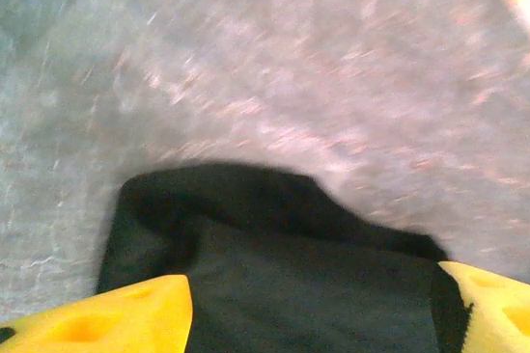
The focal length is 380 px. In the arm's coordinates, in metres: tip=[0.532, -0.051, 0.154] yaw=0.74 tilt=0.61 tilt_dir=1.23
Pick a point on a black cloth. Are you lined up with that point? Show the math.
Black cloth: pixel (305, 287)
Going straight down, the gripper lands at: (186, 176)
Gap right in the image ≈ 0.051 m
Gap up in the image ≈ -0.064 m
Image right, in the arm's axes = (cos(yaw), sin(yaw)) = (cos(0.74), sin(0.74)) = (0.738, 0.674)
Image up, in the arm's axes = (-sin(yaw), cos(yaw)) = (-0.674, 0.738)
Move = gap right · image right + gap up · image up = 0.051 · (0.738, 0.674) + (-0.064) · (-0.674, 0.738) = (0.081, -0.013) m
New position = tip + move = (0.532, -0.051) + (0.081, -0.013) = (0.613, -0.064) m
Distance to move = √(0.081² + (-0.013)²) = 0.082 m
Lined up (within 0.02 m)? 0.082 ≥ 0.02, so no
